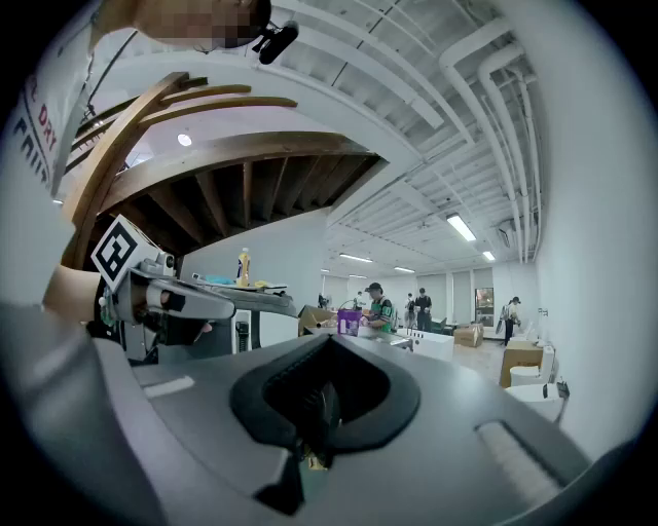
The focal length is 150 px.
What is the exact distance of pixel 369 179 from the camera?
63.22 inches

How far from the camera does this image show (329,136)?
1013 millimetres

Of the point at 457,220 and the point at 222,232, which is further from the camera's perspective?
the point at 457,220

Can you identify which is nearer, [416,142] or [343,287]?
[416,142]

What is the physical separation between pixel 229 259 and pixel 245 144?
1.35m

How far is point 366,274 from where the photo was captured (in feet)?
19.39

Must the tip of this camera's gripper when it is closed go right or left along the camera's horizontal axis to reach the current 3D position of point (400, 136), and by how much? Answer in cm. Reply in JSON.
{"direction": "right", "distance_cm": 57.0}

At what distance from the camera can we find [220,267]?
1.57 meters

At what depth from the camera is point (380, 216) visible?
274.9 centimetres

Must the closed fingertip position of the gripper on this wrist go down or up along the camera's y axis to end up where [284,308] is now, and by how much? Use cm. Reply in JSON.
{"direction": "down", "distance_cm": 19.6}

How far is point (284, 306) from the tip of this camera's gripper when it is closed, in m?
0.70

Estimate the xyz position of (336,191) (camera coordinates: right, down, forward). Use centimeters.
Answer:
(5.2, -95.8, 214.7)

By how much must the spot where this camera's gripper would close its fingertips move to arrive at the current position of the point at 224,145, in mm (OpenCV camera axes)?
(-589, -673, 535)

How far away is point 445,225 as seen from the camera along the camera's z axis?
230.7cm

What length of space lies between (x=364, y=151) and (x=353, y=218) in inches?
70.52

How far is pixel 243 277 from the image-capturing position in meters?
0.78

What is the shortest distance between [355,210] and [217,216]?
1.75 meters

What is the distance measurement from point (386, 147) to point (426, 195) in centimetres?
124.9

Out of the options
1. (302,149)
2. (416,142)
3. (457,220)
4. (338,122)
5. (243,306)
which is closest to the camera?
(243,306)

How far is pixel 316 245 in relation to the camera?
2.27m

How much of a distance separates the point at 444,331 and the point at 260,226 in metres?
5.56

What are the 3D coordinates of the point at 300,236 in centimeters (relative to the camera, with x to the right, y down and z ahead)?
(-45.3, -29.6, 214.1)

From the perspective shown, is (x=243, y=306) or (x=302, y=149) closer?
(x=243, y=306)

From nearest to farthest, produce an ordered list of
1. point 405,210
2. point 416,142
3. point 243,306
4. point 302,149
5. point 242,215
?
point 243,306 < point 302,149 < point 416,142 < point 242,215 < point 405,210

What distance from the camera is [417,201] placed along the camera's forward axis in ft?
6.28

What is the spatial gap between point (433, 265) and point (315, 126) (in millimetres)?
5355

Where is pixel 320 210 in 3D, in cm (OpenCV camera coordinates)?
(-19.9, -74.3, 235.1)
